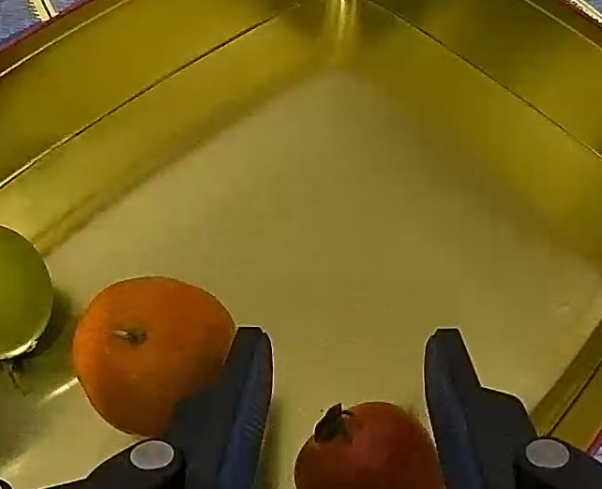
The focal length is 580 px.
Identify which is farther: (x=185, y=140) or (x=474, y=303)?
(x=185, y=140)

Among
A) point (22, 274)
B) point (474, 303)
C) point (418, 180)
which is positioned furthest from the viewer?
point (418, 180)

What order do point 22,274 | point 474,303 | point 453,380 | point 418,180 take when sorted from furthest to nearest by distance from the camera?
1. point 418,180
2. point 474,303
3. point 22,274
4. point 453,380

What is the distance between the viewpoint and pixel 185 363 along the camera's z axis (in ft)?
0.405

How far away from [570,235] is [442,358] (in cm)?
9.7

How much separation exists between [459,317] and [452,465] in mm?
76

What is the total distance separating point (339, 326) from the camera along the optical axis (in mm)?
159

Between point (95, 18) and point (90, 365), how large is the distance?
0.346 feet

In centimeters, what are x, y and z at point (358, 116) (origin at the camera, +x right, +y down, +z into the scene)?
(2.0, -4.4, 19.6)

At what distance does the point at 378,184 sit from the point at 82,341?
103 millimetres

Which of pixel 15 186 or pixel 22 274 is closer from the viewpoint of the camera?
pixel 22 274

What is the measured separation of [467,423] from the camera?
0.274 feet

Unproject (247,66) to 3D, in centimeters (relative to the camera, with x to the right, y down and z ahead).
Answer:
(-2.1, -6.6, 20.7)

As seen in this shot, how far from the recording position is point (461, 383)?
0.305 ft

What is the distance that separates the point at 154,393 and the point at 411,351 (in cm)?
7.1

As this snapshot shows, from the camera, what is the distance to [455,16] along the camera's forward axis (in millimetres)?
197

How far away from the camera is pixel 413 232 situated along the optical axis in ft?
0.568

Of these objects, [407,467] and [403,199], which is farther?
[403,199]

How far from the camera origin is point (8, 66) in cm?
15.1

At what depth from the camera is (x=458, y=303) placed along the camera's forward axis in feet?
0.530

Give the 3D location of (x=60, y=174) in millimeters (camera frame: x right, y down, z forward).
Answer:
(-82, -22, 183)

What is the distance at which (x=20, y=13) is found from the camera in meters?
0.232

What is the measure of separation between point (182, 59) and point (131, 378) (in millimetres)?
127
